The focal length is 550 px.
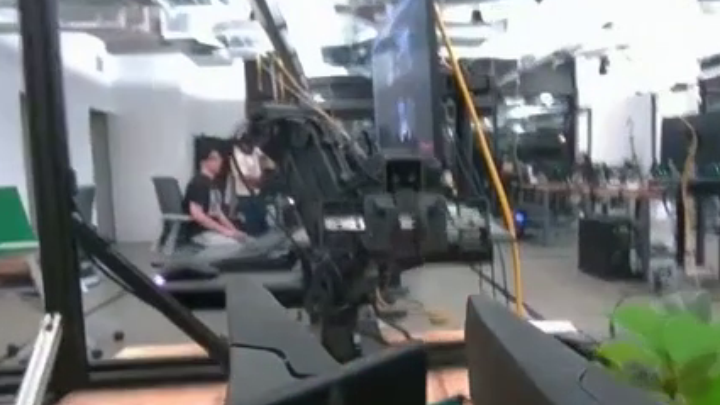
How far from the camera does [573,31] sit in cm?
500.0

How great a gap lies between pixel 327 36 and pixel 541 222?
257.7 cm

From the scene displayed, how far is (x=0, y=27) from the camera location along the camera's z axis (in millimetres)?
5211

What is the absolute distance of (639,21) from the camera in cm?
488.1

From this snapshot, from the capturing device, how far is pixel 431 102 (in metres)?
1.112

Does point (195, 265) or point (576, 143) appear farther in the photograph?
point (576, 143)

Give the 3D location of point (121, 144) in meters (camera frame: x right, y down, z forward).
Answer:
(-2.165, -0.519, 5.180)

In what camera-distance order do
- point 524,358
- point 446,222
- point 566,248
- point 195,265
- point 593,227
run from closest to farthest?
point 524,358
point 446,222
point 195,265
point 593,227
point 566,248

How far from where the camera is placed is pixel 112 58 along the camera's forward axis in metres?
5.219

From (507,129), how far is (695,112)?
1638 mm

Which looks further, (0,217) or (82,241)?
(0,217)

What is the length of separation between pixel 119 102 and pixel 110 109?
0.317ft

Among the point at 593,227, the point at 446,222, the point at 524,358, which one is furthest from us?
the point at 593,227

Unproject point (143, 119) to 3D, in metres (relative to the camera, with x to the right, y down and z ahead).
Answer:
(-1.973, -0.753, 5.202)

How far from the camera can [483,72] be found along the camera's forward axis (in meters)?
5.142

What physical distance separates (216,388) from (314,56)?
4.581 meters

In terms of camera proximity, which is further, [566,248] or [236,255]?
[566,248]

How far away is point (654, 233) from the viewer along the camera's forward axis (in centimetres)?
427.9

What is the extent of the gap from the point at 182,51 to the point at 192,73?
22.3 centimetres

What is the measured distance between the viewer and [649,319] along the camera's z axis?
0.275 metres

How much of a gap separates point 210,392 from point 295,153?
34.2cm

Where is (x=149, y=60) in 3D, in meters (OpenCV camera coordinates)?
(-1.915, -1.299, 5.230)

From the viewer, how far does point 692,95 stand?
476.3 centimetres
